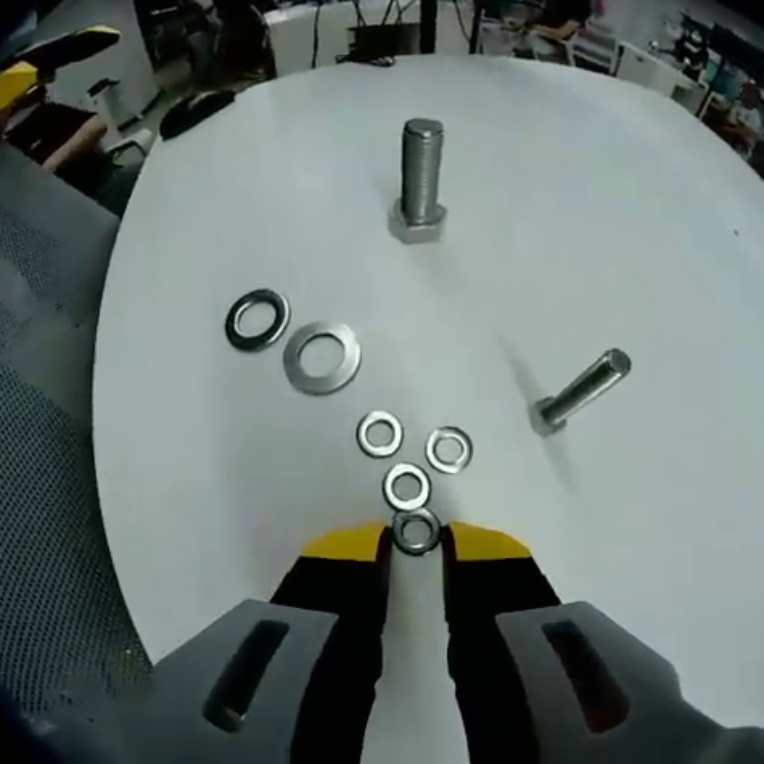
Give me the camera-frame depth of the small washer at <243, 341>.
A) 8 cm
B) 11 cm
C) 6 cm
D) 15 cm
D

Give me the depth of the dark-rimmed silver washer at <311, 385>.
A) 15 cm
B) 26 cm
A

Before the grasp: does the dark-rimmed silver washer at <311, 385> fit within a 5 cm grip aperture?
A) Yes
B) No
A

